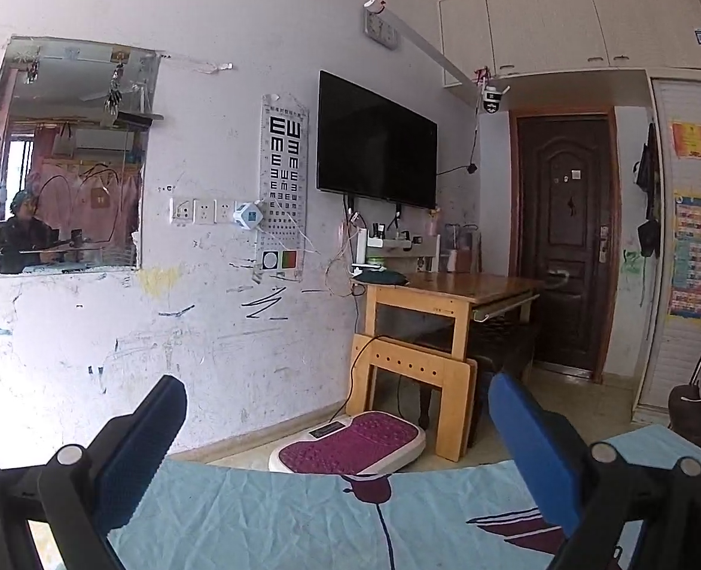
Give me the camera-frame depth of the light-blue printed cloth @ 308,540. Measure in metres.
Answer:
Roughly 0.212m from the viewpoint.
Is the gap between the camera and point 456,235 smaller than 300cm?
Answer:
yes
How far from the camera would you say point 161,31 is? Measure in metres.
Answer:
I'd say 0.970m.
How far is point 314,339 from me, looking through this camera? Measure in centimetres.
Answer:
I'd say 170.2cm.
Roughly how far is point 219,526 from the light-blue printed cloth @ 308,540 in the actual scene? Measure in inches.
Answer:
Close to 2.6in.
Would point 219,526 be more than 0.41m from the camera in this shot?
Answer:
no
